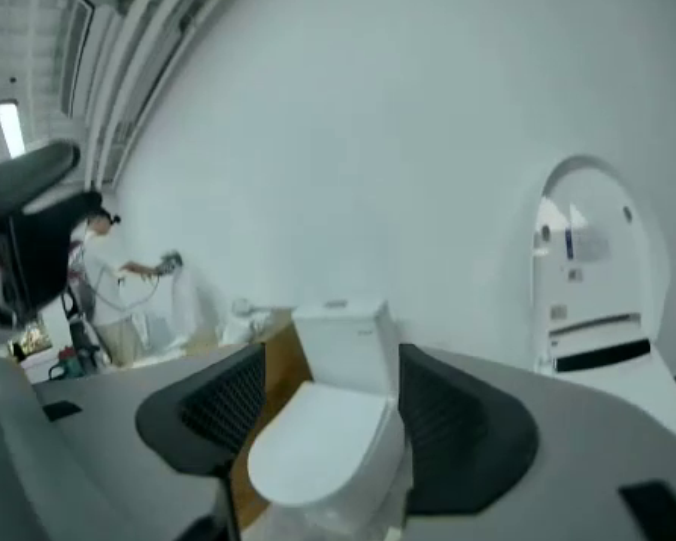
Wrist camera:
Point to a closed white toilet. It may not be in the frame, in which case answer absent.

[320, 431]

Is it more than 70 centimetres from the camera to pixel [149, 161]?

Yes

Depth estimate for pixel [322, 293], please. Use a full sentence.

Looking through the camera, pixel [322, 293] is about 104.3 centimetres away.

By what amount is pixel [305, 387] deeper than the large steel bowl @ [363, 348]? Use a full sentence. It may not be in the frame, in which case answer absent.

absent

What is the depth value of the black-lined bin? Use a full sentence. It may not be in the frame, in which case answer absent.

absent

